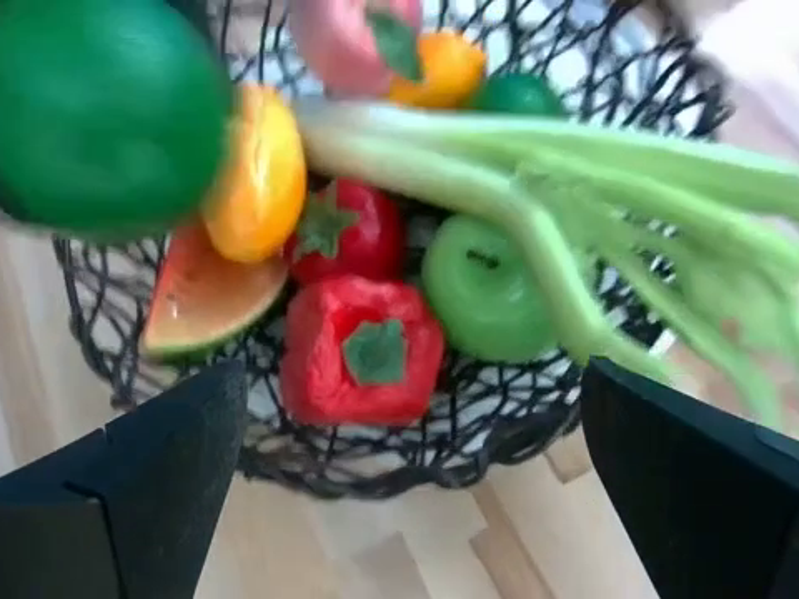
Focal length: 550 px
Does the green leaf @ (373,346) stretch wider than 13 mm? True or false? true
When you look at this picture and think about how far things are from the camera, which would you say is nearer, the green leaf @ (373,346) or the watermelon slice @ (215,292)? the green leaf
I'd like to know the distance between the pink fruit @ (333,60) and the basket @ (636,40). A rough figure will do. 228 mm
